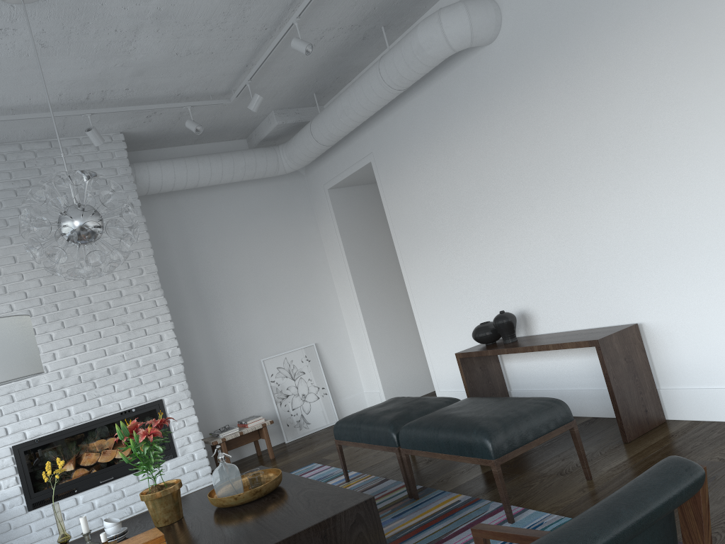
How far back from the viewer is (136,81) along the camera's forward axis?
15.4ft

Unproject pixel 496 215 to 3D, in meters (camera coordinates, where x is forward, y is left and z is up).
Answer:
(4.72, -1.01, 0.42)

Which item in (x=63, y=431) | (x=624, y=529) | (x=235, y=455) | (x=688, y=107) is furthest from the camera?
(x=235, y=455)

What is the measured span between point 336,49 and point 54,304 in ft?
10.2

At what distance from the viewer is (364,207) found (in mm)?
6975

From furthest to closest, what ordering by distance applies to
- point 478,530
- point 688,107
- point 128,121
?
point 128,121 → point 688,107 → point 478,530

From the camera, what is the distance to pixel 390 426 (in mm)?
3758

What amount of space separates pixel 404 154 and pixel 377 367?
93.8 inches

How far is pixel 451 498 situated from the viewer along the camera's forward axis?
3.50m

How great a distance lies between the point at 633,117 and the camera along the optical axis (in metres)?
3.62

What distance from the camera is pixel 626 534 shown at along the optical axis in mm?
1201

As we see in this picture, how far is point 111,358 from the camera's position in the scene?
526 centimetres

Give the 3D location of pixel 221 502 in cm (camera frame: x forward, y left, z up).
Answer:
(303, 68, -111)

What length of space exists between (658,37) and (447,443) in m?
2.46

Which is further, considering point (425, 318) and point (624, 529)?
point (425, 318)

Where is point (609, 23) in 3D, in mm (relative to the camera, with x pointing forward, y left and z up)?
(3625, -1429, 1433)

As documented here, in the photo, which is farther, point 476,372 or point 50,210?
point 476,372

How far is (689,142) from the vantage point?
11.1ft

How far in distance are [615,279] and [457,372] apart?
1.93m

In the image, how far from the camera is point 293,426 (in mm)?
6457

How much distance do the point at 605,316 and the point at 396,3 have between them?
267cm

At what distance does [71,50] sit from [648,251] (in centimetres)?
378

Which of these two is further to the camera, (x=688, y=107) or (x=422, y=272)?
(x=422, y=272)
